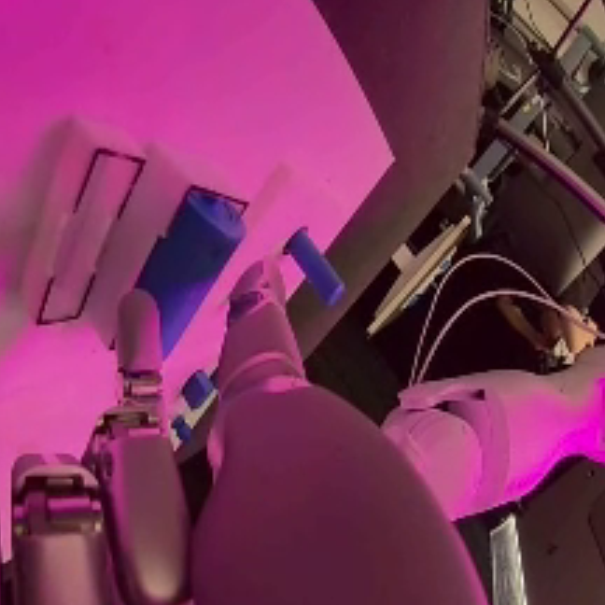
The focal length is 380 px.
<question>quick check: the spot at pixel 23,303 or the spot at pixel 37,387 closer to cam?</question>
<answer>The spot at pixel 23,303.</answer>
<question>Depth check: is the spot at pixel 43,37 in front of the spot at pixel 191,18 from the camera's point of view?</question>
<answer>Yes.</answer>
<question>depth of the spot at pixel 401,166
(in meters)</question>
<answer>Roughly 0.38 metres.</answer>
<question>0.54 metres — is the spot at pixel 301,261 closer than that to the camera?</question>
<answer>Yes.</answer>
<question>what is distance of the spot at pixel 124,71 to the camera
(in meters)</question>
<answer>Roughly 0.10 metres.</answer>
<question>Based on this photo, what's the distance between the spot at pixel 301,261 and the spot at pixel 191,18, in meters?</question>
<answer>Roughly 0.16 metres.</answer>
